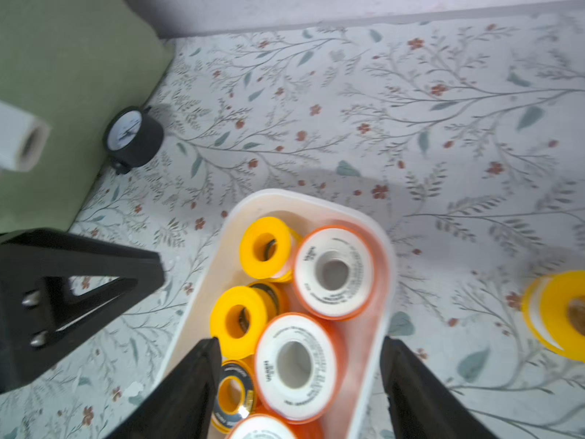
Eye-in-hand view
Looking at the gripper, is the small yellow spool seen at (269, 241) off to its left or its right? Left.
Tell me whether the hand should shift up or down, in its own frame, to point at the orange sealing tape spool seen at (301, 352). Down.
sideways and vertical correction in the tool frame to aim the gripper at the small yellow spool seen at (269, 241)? Left by 3.3 cm, then down by 5.3 cm.
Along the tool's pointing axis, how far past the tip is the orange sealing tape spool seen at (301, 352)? ~7.5 cm.
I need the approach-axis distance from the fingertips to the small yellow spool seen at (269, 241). ~16.1 cm.
